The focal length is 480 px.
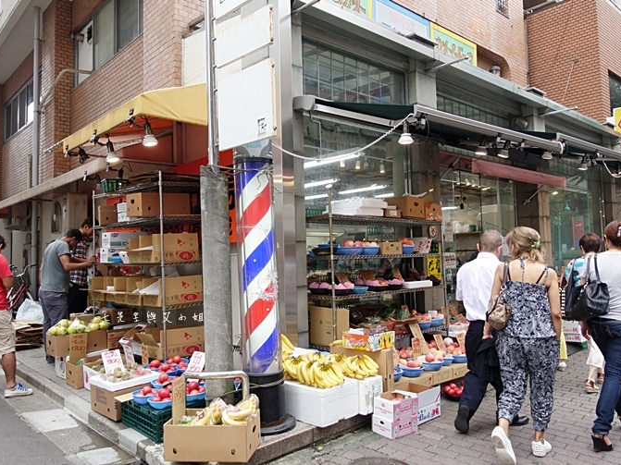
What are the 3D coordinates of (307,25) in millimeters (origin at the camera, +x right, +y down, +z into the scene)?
(-41, -3083, 7184)

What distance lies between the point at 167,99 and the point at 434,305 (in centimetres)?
594

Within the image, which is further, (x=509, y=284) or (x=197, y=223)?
(x=197, y=223)

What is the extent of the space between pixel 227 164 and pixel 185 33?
259cm

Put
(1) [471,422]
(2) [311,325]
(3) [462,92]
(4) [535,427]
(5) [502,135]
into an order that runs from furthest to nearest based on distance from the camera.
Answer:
(3) [462,92], (5) [502,135], (2) [311,325], (1) [471,422], (4) [535,427]

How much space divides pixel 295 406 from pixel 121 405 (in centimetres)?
188

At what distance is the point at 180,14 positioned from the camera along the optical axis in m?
7.81

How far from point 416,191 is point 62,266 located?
20.7ft

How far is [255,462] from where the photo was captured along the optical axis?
4145 millimetres

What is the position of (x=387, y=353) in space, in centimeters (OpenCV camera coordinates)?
(85, 134, 534)

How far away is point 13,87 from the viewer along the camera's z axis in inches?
657

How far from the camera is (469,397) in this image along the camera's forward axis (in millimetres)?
4972

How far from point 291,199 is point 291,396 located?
261 cm

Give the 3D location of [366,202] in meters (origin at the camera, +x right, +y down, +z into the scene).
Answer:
(0.83, -0.44, 7.24)

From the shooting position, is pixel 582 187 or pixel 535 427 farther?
pixel 582 187

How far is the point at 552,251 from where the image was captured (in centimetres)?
1325

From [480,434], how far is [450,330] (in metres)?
3.29

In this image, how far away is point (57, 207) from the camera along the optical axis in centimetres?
1188

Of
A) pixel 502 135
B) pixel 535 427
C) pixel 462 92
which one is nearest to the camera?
pixel 535 427

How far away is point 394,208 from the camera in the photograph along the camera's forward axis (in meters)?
7.78

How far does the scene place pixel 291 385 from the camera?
16.2ft

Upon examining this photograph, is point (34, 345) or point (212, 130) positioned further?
point (34, 345)

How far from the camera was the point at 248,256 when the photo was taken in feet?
15.3
